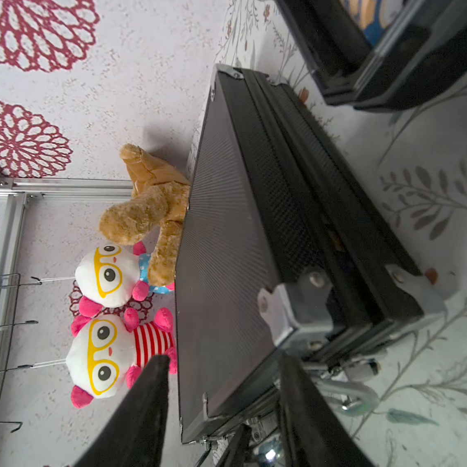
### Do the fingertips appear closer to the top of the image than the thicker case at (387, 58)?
No.

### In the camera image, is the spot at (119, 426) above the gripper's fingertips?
No.

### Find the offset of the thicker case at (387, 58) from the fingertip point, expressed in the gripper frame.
Right by 5.4 cm, up by 9.0 cm, forward by 4.2 cm.

